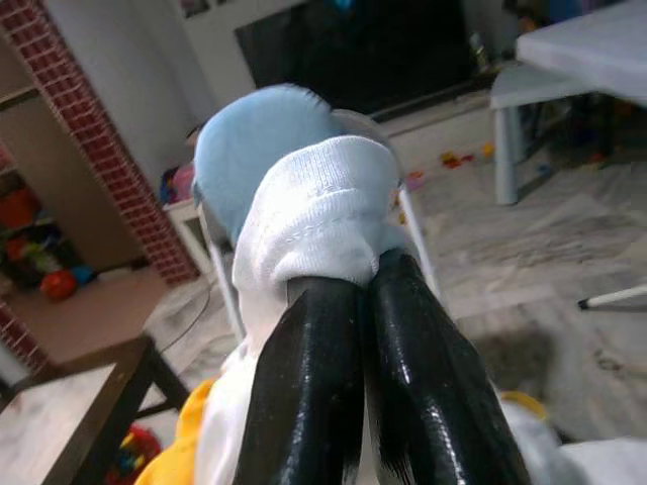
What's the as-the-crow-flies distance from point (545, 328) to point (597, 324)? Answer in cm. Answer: 12.1 cm
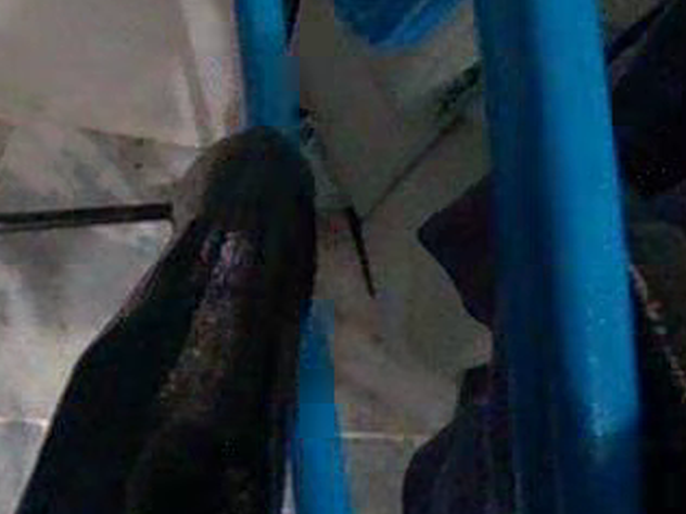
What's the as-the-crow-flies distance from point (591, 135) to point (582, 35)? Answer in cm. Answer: 0.7 cm
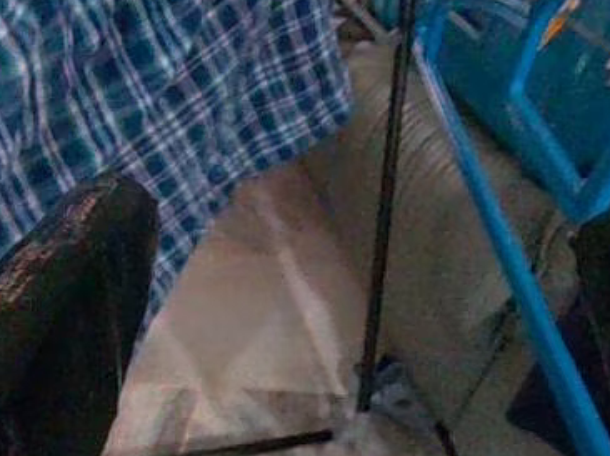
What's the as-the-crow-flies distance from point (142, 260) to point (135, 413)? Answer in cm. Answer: 83.1 cm
